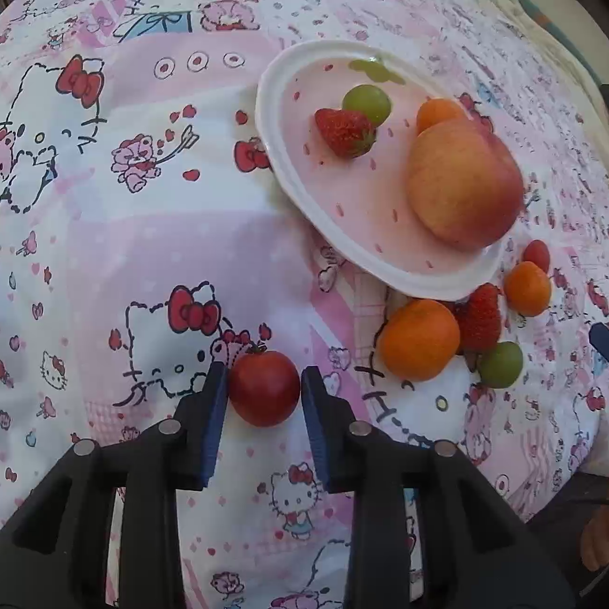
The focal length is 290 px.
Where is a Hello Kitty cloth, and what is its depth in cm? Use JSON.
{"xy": [98, 263], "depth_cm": 10.9}
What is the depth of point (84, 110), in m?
0.125
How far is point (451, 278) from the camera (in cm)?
14.4
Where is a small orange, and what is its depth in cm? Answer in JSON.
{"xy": [437, 113], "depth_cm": 14.1}
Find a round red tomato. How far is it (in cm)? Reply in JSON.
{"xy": [264, 396], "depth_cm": 11.0}
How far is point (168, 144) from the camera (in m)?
0.133
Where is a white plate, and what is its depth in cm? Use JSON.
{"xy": [267, 127], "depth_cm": 12.7}
